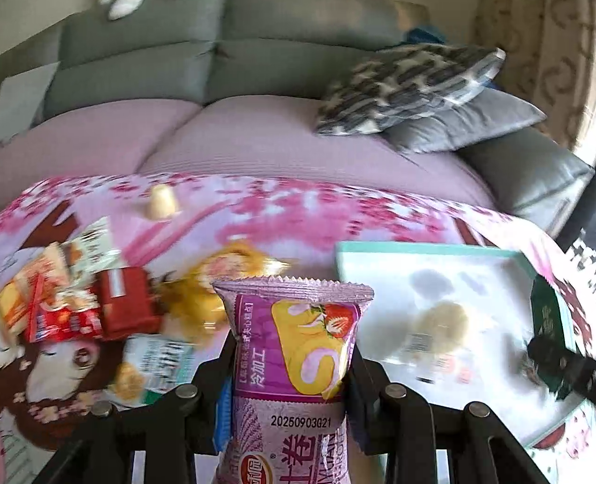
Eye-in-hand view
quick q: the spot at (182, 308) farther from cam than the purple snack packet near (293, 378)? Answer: Yes
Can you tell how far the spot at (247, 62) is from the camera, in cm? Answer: 82.6 cm
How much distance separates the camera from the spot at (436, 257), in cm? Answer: 30.7 cm
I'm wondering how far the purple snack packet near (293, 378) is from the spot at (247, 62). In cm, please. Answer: 100.3 cm
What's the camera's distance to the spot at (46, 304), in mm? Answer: 167 mm
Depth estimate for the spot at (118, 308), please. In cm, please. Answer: 20.0 cm
